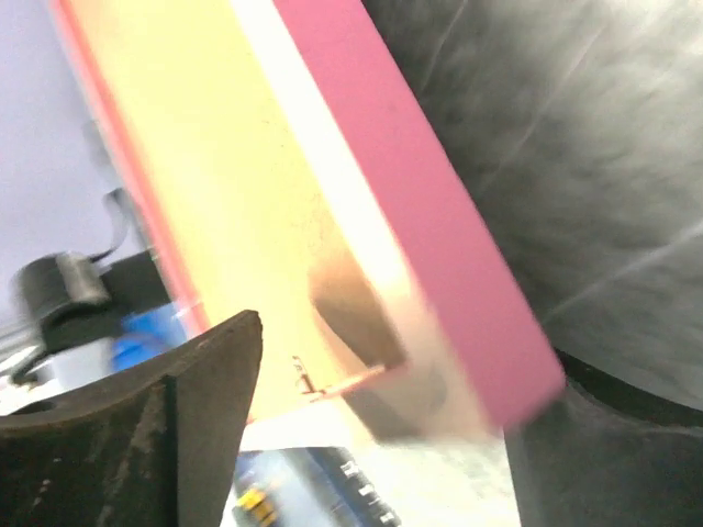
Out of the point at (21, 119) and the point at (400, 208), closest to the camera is the point at (400, 208).
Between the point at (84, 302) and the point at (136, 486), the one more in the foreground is the point at (136, 486).
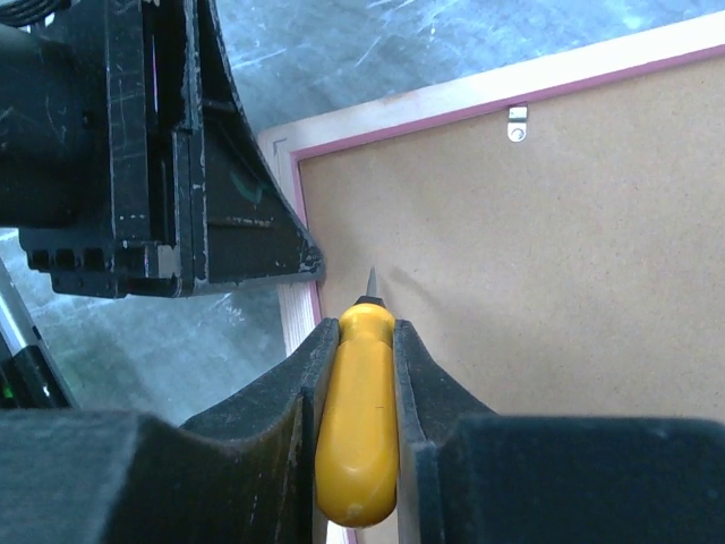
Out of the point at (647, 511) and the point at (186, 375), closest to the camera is the point at (647, 511).
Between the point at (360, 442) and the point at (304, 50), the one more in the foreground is the point at (360, 442).
